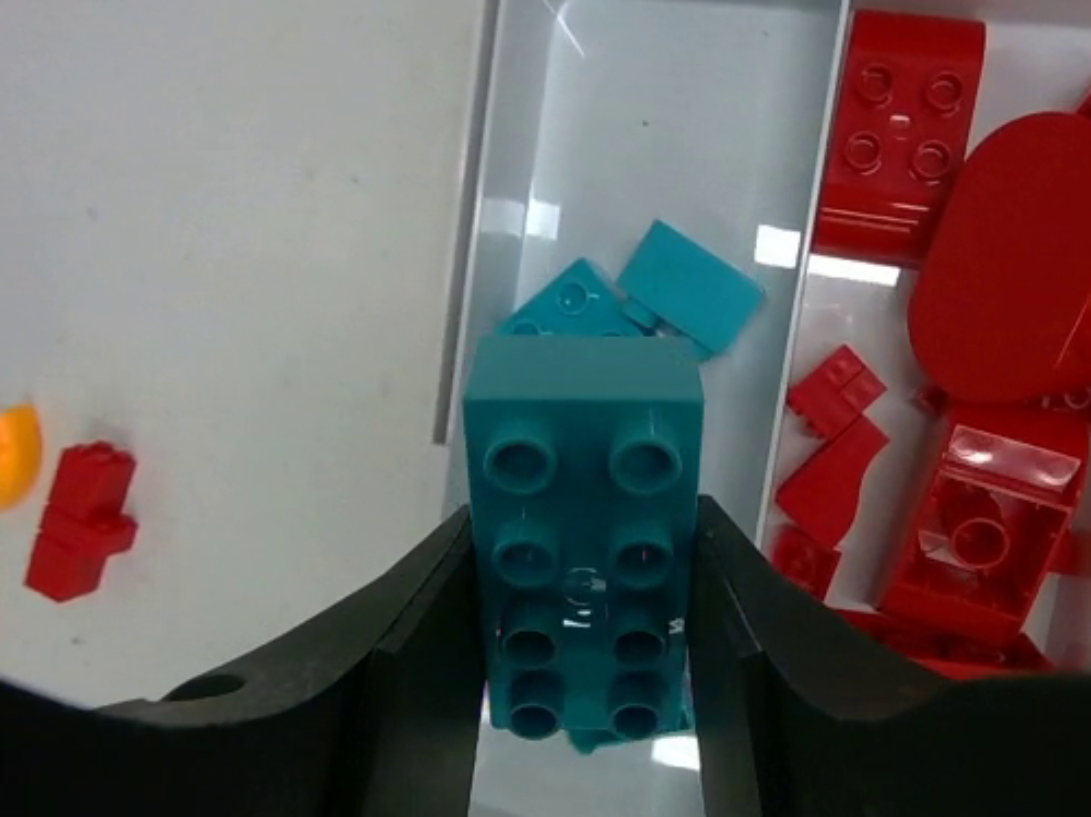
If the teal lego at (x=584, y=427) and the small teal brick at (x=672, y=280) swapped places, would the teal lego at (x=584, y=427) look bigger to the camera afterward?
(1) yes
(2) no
2

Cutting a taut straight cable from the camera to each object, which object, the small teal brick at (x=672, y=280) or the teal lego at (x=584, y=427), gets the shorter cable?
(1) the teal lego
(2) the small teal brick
1

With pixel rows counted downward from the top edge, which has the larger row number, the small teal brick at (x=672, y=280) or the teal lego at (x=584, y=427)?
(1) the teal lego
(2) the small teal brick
1

